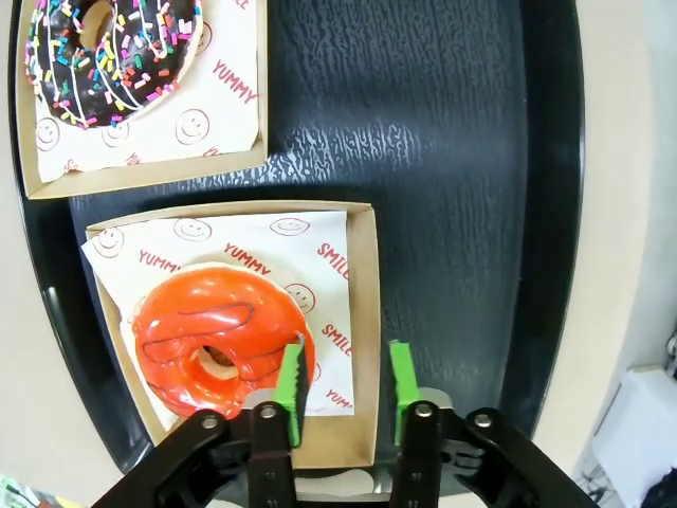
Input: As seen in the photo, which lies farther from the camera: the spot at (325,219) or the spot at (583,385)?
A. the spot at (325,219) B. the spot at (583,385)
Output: B
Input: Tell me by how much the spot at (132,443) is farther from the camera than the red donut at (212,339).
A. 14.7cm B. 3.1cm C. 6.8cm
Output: C
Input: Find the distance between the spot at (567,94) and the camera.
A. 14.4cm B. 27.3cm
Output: A
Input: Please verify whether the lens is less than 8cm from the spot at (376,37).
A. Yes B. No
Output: B
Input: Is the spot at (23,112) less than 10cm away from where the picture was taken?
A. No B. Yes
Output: A
